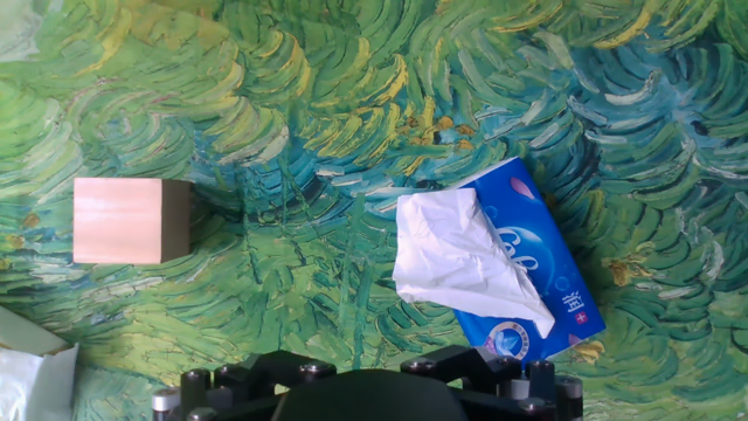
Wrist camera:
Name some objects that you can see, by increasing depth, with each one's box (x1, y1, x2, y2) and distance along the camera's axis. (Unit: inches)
pink wooden block: [74, 178, 191, 264]; 14.2 in
white tissue: [0, 345, 78, 421]; 14.4 in
white tissue: [393, 188, 554, 338]; 14.6 in
blue tissue pack: [456, 158, 605, 360]; 14.9 in

